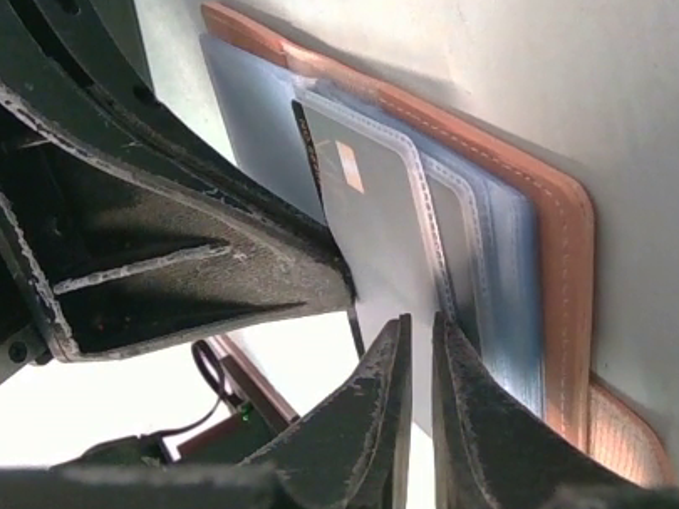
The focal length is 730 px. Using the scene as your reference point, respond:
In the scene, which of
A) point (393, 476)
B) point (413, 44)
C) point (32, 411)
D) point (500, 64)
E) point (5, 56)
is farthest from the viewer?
point (32, 411)

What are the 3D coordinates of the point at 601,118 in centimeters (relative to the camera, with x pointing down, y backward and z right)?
(-1.8, -9.3, 3.5)

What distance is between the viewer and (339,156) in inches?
6.56

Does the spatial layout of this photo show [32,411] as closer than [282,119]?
No

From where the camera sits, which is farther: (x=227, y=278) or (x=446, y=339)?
(x=227, y=278)

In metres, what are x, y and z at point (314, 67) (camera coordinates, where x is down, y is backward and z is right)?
(-0.043, -0.169, -0.005)

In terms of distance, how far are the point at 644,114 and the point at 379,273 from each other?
0.095 m

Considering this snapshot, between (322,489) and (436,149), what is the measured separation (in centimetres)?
7.6

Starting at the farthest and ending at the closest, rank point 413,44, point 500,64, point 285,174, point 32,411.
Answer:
point 32,411, point 285,174, point 413,44, point 500,64

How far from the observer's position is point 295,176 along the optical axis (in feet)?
0.670

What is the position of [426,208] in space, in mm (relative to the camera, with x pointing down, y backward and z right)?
(-9, -140, 17)

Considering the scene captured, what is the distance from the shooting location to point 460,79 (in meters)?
0.121

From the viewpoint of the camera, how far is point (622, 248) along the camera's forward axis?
0.101m

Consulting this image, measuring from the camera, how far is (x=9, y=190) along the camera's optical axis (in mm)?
193

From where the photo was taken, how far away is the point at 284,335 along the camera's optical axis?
37.3cm

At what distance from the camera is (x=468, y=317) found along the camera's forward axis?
144 millimetres

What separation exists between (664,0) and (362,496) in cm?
6.1

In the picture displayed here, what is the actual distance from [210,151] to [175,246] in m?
0.028

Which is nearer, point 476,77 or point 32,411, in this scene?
point 476,77

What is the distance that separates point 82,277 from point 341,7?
10.2 centimetres

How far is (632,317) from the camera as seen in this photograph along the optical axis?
105 mm

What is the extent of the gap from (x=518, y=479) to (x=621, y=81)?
0.166 feet

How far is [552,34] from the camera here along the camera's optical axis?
0.095 m
